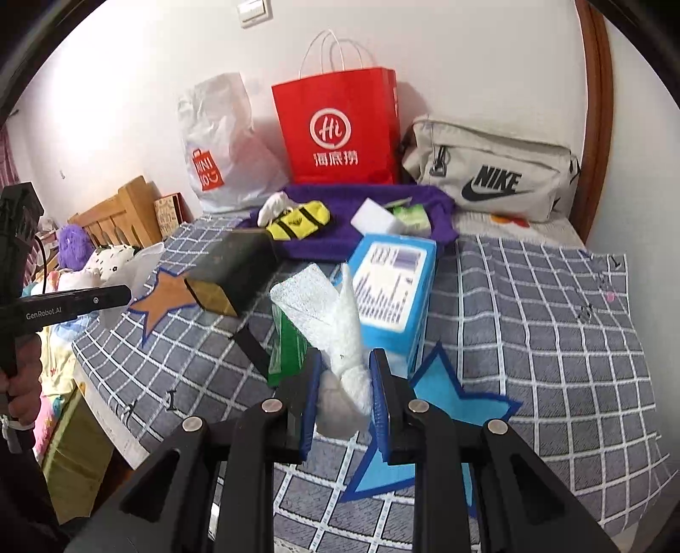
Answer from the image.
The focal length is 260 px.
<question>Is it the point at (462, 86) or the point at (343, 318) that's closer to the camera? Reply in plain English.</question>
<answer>When the point at (462, 86) and the point at (343, 318) are compared by distance to the camera, the closer is the point at (343, 318).</answer>
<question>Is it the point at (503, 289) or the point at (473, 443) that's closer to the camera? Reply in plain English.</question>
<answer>When the point at (503, 289) and the point at (473, 443) are compared by distance to the camera, the closer is the point at (473, 443).</answer>
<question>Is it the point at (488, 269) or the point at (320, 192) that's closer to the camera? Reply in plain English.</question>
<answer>When the point at (488, 269) and the point at (320, 192) are compared by distance to the camera, the closer is the point at (488, 269).</answer>
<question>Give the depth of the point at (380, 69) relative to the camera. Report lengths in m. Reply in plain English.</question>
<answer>The depth of the point at (380, 69) is 0.335 metres.</answer>
